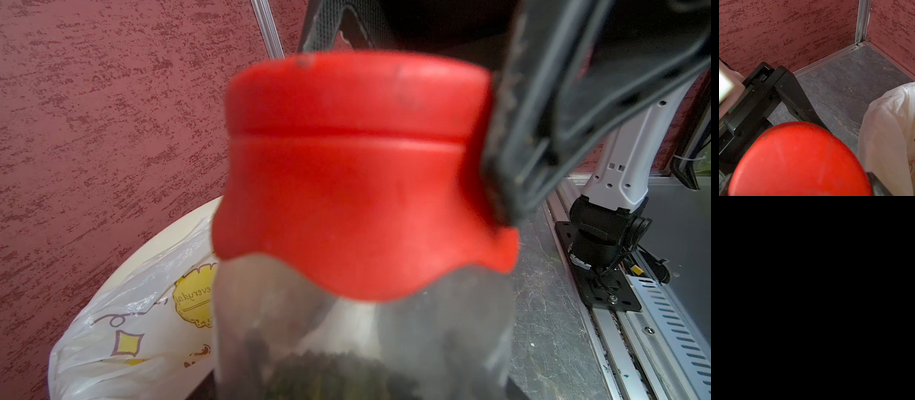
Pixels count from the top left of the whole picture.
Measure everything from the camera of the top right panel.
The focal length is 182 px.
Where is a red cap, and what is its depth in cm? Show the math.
Position in the image: (802, 190)
Edge pixels: (729, 184), (870, 184)
Apparent size = 870 - 729 = 141 px
Real size ≈ 6.0 cm
Depth = focal length · real size / apparent size = 182 · 6.0 / 141 = 7.7 cm
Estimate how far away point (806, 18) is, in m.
0.660
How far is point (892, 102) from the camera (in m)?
0.246
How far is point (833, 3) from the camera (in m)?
0.677
